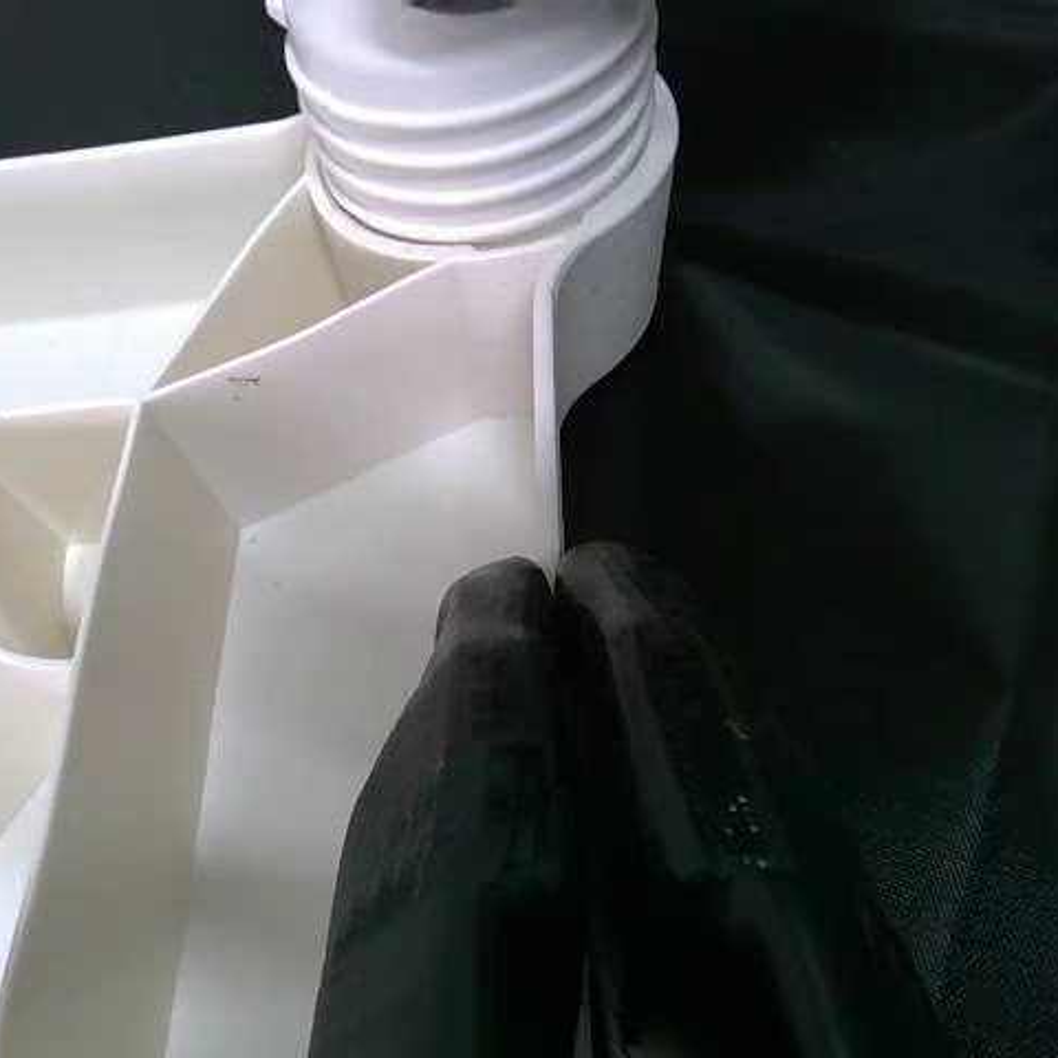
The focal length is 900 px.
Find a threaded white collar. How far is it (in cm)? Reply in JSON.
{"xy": [474, 131], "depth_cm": 11.7}
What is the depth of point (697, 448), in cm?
14.9
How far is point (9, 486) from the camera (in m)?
0.159
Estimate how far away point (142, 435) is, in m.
0.143
